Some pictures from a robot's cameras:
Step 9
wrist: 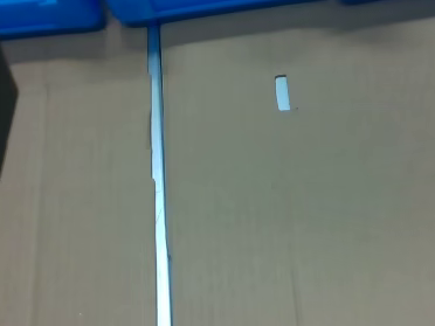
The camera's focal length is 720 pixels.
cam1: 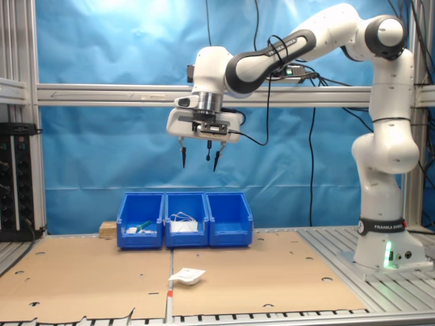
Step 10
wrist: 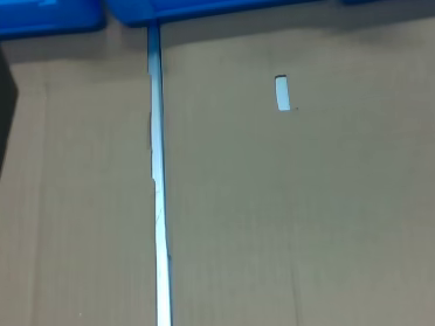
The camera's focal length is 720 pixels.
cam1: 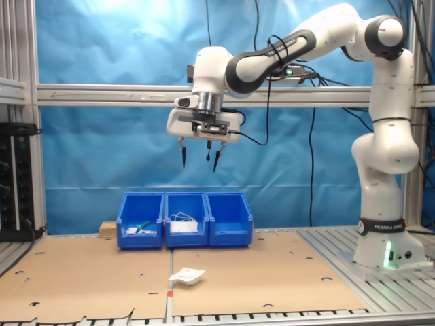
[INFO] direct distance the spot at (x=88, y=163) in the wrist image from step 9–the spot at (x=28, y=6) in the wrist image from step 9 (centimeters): 11
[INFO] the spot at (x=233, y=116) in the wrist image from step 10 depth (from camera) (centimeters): 48
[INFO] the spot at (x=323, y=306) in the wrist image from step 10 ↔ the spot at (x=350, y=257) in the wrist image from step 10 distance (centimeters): 3
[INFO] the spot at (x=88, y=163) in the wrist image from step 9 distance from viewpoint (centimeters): 48
